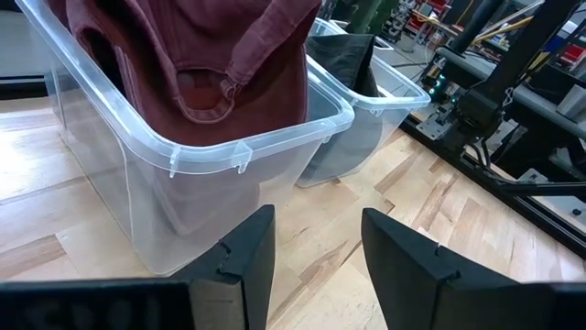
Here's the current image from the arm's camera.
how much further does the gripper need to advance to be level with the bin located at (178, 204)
Roughly 6.3 centimeters

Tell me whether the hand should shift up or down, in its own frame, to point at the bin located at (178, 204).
Down

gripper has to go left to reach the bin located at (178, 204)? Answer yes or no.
Yes

